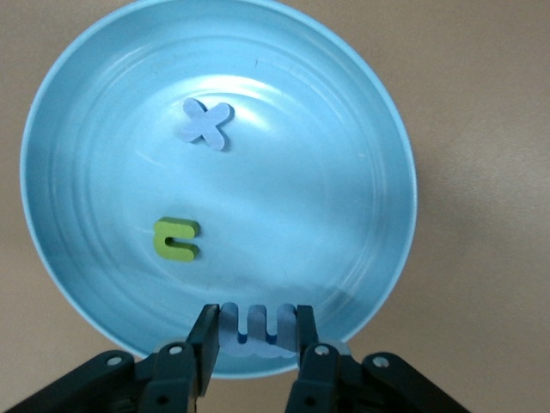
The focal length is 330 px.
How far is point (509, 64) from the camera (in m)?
0.165
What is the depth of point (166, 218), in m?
0.191
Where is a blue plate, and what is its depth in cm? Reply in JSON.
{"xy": [302, 206], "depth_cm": 18.6}
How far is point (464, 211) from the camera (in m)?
0.187
